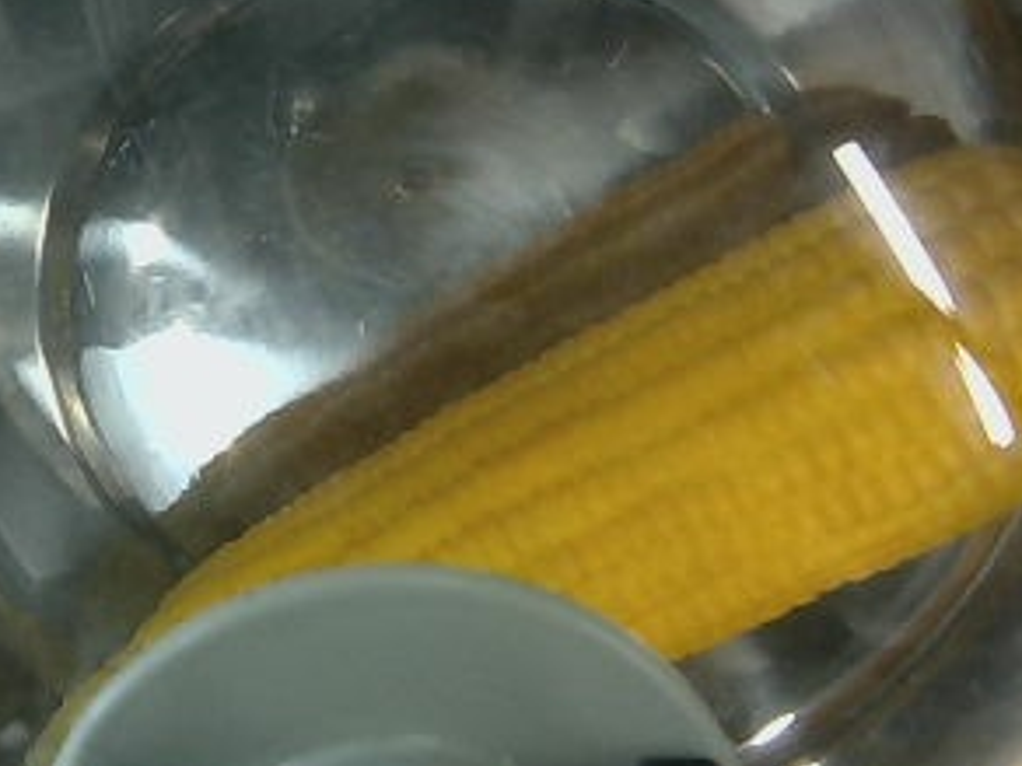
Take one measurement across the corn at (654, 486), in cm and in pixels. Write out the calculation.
Physical size ≈ 4.7 cm
Edges: (563, 344), (745, 627)
Size in pixels = √((745 - 563)² + (627 - 344)²) = 336 px
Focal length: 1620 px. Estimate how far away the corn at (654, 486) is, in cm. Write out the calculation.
Distance = focal length · physical size / size in pixels = 1620 · 4.7 / 336 = 22.7 cm
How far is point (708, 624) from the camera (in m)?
0.227
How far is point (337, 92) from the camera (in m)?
0.261
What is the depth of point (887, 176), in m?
0.226
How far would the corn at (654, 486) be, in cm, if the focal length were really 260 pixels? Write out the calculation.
Distance = focal length · physical size / size in pixels = 260 · 4.7 / 336 = 3.6 cm
